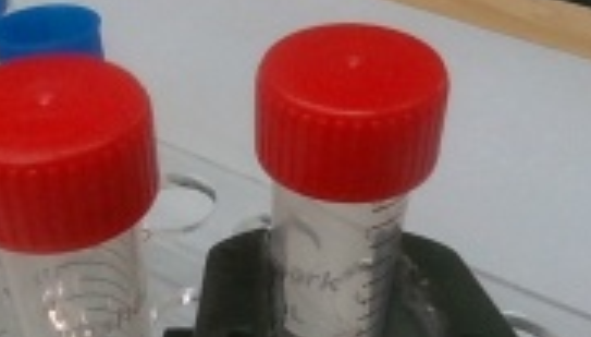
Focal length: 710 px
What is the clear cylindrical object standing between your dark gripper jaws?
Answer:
A capped plastic tube
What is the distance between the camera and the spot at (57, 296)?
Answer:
about 74 mm
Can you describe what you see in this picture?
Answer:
Two clear plastic tubes with red screw caps stand near a clear rack with round holes, one of them between dark gripper jaws, with a blue cap partly visible behind the other.
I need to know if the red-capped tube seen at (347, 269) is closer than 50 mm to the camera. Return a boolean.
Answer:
false
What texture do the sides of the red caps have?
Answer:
Vertical ridges
